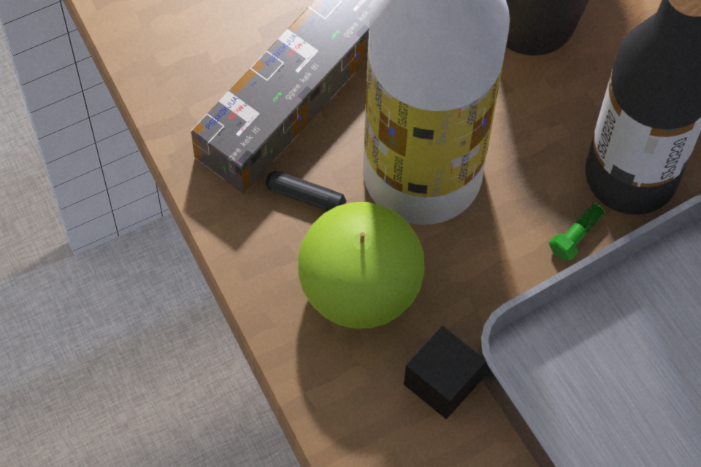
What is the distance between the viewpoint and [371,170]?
3.684 ft

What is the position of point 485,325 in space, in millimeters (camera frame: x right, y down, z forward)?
(80, 54, 1086)

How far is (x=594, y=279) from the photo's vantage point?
1.129 meters

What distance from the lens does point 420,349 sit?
107.6cm

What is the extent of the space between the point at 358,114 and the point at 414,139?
13.9 cm

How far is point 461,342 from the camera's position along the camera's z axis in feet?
3.538

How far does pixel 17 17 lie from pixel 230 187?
0.598 m

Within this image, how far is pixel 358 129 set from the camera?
1.174 meters

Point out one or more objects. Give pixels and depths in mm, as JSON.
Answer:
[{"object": "block", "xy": [444, 372], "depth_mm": 1071}]

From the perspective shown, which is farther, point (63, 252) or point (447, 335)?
point (63, 252)

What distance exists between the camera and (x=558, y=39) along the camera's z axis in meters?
1.183

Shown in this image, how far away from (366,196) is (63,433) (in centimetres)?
100.4

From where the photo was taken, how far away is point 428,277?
3.713 feet

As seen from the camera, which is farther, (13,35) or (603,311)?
(13,35)

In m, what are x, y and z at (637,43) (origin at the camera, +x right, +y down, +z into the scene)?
(0.159, -0.106, 1.017)

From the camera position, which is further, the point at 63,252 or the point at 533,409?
the point at 63,252

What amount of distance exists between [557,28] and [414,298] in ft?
0.675

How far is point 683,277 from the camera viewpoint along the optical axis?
1.131 m
